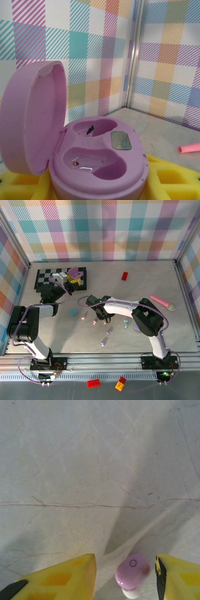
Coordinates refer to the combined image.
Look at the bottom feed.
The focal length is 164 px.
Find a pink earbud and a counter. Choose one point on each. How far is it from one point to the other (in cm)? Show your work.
Pink earbud: pixel (132, 571), depth ~ 9.0 cm
Counter: pixel (116, 462), depth ~ 9.1 cm
Offset across the image ~ 6.1 cm
Depth offset = 9.1 - 9.0 = 0.1 cm
Total distance = sqrt(offset across the image**2 + depth offset**2) = sqrt(6.1**2 + 0.1**2) = 6.1 cm
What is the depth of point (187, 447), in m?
0.099
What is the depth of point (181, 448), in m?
0.098
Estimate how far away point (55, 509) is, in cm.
8.8
